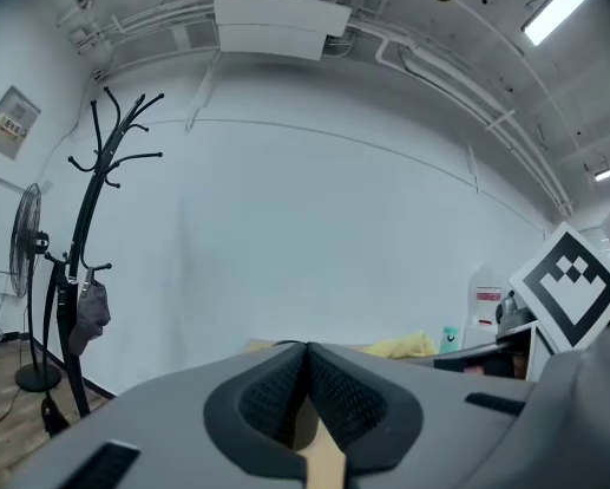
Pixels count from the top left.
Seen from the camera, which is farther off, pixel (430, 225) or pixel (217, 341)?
pixel (430, 225)
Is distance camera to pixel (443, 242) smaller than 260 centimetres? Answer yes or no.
yes
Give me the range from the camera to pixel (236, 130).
approximately 115.6 centimetres
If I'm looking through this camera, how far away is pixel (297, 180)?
approximately 113.8 centimetres
